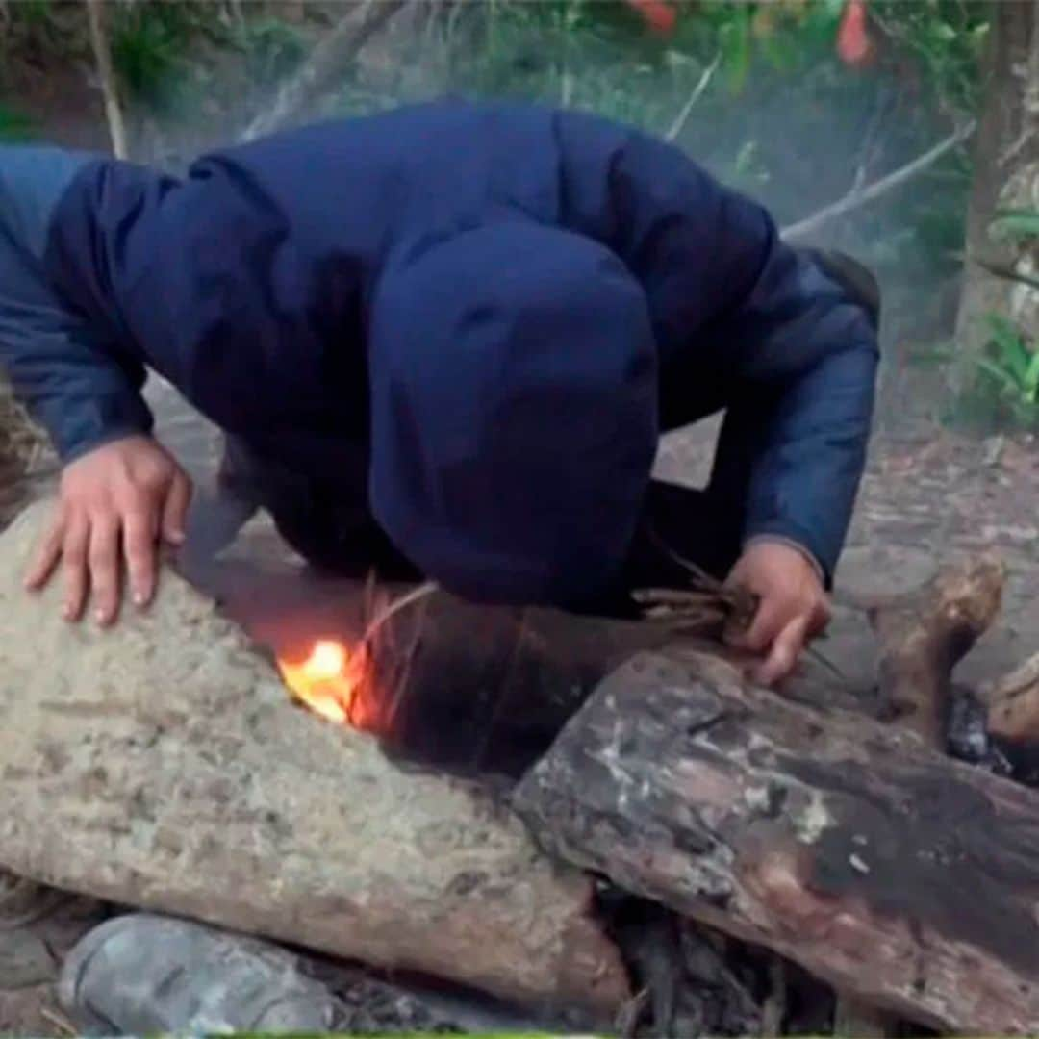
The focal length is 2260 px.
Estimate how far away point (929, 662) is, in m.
1.849
